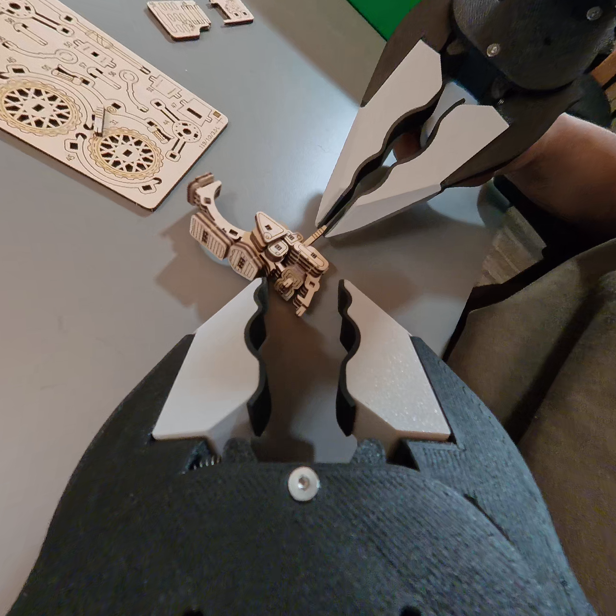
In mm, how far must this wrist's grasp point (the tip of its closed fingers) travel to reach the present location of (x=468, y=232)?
204

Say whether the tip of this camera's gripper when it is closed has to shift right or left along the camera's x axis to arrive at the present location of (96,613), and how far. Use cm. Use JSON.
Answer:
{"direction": "left", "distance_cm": 3.0}

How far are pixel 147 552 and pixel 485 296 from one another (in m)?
0.283

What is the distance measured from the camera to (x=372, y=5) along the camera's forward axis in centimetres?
28.0

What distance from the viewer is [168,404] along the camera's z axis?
0.227 feet

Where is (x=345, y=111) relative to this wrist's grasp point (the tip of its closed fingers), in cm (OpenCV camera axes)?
(3.4, -16.3, 8.1)

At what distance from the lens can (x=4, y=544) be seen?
90 millimetres

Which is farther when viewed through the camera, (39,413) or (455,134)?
(455,134)

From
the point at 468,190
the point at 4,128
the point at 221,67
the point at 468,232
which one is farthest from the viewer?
the point at 468,190

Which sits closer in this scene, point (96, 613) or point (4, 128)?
point (96, 613)

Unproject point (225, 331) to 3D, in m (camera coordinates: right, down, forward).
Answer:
(-0.030, 0.009, 0.095)

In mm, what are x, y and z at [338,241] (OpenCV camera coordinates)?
(23, -49, 190)

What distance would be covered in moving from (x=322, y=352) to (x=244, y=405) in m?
0.095

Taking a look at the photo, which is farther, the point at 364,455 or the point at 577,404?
the point at 577,404

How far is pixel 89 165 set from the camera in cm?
13.3

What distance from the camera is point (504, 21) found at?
0.397 ft

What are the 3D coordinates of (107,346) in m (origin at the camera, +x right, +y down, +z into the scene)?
(-0.091, 0.017, 0.117)

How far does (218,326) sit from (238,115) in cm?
16.8

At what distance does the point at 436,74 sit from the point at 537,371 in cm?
17.2

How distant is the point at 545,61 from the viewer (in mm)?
119

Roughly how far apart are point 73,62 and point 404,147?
0.673 ft

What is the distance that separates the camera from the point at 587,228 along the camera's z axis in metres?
0.246

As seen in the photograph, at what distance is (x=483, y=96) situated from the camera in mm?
137

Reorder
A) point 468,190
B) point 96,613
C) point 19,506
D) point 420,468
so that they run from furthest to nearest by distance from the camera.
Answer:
point 468,190 → point 19,506 → point 420,468 → point 96,613

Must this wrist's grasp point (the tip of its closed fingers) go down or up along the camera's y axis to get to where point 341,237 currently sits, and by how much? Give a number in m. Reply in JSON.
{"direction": "up", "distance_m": 0.038}

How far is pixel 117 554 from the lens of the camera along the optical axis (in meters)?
0.041
